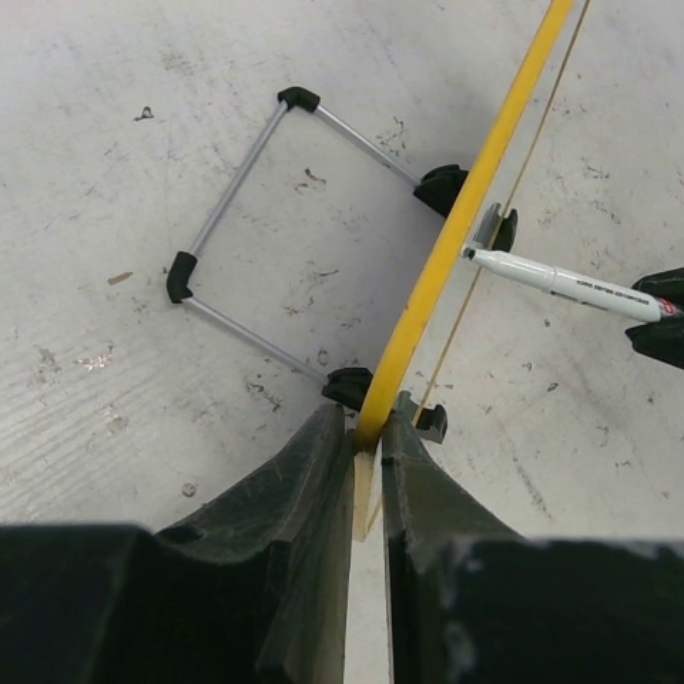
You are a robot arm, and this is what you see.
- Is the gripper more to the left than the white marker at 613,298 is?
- yes
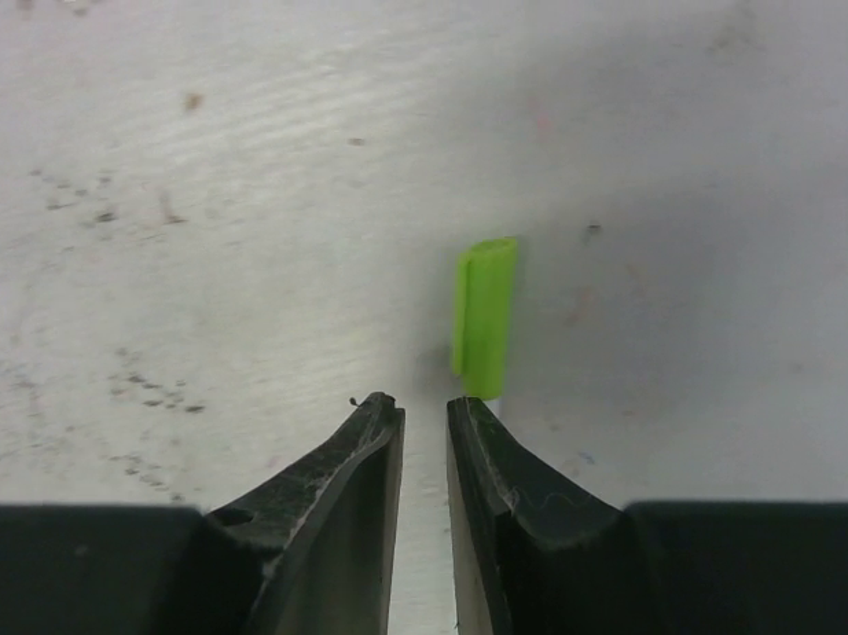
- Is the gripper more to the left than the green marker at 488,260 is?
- yes
